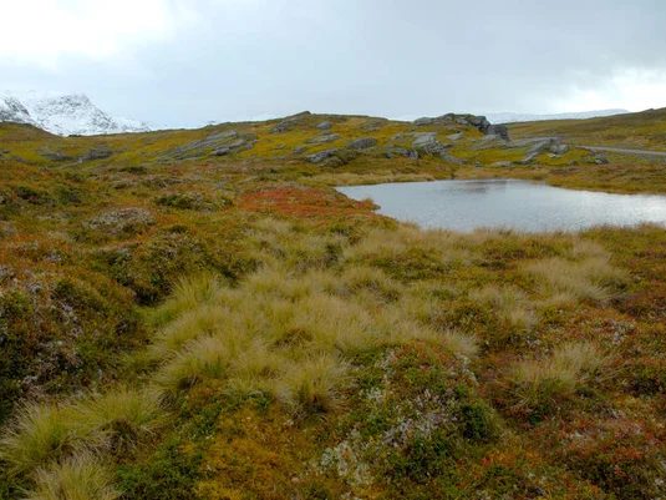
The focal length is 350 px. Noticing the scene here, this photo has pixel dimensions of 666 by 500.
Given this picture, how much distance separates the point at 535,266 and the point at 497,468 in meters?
8.00

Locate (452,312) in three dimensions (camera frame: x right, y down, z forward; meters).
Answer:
(2.63, 1.37, 7.72)

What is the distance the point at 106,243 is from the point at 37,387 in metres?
6.92

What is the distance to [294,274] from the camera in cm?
1038

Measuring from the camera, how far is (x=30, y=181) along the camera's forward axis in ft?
52.9

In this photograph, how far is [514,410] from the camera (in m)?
4.90

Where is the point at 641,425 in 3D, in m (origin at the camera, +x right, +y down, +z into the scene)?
(3.85, 2.19, 4.38)

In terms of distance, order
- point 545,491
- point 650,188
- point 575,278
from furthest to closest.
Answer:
point 650,188 > point 575,278 > point 545,491

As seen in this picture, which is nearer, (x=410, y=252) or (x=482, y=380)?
(x=482, y=380)

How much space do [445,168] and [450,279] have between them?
49997 millimetres

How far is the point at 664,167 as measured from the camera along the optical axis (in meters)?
37.5

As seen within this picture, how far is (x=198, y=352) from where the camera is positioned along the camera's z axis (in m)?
5.57

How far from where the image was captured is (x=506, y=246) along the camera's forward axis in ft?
42.7

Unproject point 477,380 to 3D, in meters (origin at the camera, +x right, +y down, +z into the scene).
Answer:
(2.29, 2.07, 5.55)

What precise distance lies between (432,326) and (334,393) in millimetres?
2996

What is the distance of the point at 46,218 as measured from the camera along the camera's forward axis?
41.3 feet

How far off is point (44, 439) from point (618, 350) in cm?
838

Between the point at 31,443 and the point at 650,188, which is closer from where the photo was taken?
the point at 31,443

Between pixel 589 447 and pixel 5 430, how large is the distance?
6.91 m

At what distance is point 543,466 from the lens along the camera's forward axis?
387 centimetres

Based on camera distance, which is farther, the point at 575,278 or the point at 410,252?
the point at 410,252

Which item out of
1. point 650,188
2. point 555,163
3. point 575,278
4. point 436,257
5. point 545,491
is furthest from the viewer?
point 555,163

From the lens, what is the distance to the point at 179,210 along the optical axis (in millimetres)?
18457
